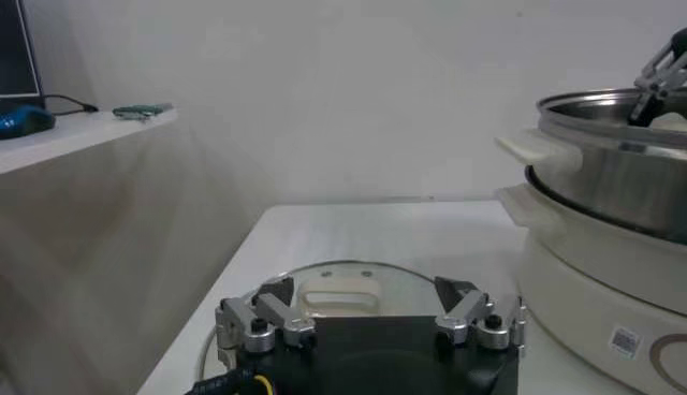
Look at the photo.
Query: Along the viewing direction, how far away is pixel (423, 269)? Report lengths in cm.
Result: About 47.7 cm
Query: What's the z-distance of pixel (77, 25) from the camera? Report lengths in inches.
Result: About 25.8 in
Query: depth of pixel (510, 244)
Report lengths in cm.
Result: About 52.5 cm
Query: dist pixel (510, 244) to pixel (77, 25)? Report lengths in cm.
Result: About 85.8 cm
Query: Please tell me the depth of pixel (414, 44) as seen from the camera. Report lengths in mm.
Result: About 602 mm
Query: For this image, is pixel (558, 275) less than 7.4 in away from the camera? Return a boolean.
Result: False
